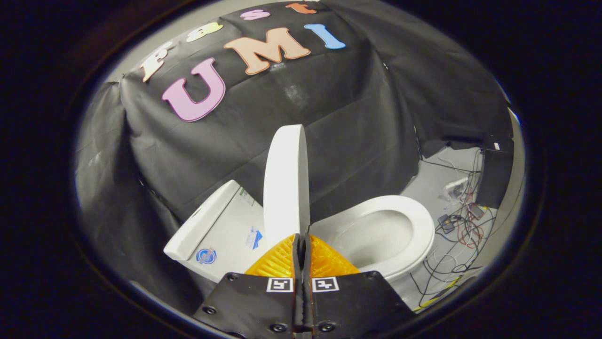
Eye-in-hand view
Query: Let me know the depth of the point at (346, 67).
Result: Estimated at 60.8 centimetres.
Query: Between the tank at (221, 225) and the point at (320, 88), which is nearer the lens?
Result: The closer one is the tank at (221, 225).
Query: Depth reading at the point at (395, 175)?
Result: The camera is 83.3 centimetres from the point at (395, 175).
